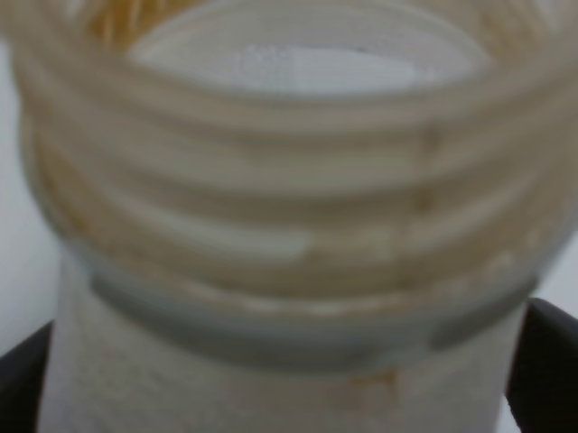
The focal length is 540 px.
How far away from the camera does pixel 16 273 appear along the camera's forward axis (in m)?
0.184

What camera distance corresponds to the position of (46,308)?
0.575 ft

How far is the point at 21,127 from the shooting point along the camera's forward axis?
0.234 metres

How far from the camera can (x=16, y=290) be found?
179 mm

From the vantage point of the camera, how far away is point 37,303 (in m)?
0.177

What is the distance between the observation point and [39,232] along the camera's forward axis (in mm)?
196

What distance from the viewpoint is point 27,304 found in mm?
176

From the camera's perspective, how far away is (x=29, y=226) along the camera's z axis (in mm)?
198
